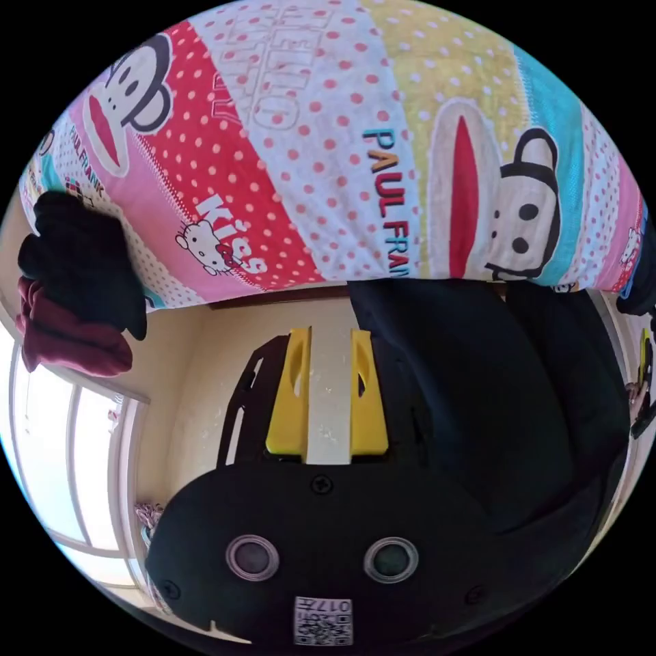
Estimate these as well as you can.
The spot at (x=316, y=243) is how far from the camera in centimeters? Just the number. 17.3
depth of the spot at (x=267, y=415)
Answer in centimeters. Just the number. 7.1
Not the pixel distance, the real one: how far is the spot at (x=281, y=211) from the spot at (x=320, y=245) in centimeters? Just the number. 5.0
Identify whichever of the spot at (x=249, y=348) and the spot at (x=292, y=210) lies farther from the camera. spot at (x=249, y=348)
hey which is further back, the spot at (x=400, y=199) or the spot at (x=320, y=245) spot at (x=320, y=245)
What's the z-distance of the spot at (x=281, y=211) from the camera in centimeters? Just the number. 14.3
